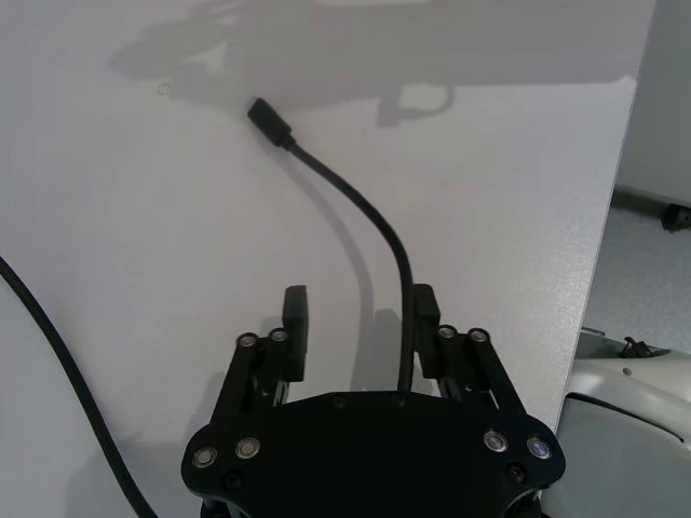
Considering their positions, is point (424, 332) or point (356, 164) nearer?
point (424, 332)

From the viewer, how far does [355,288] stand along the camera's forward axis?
19.6 cm

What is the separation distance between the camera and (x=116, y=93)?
0.248 meters

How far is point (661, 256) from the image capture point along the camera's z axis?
129.4 centimetres

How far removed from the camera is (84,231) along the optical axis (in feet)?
0.726

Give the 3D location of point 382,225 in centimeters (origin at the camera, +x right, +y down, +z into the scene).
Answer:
(1.8, -1.7, 20.4)

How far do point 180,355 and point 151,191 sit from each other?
3.51 inches

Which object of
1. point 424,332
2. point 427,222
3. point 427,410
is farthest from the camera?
point 427,222

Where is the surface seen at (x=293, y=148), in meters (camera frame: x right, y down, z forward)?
(-0.027, -0.058, 0.220)

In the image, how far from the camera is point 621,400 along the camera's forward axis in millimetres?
642

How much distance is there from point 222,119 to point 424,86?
0.111 m

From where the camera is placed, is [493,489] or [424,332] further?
[424,332]

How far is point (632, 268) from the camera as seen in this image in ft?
4.189

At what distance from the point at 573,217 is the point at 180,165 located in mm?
200

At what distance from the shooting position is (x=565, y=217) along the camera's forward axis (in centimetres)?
19.9

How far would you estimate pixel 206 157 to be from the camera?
226 mm

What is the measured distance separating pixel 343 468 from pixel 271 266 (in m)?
0.120

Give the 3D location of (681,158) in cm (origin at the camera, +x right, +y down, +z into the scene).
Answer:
(86.6, -26.2, 107.9)

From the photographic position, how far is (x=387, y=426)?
109mm

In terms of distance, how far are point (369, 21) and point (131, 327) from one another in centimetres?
21.1

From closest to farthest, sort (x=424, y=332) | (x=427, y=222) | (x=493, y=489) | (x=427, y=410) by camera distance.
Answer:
(x=493, y=489)
(x=427, y=410)
(x=424, y=332)
(x=427, y=222)

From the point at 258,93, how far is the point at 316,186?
6.9 centimetres

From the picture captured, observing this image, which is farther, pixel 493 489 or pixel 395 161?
pixel 395 161
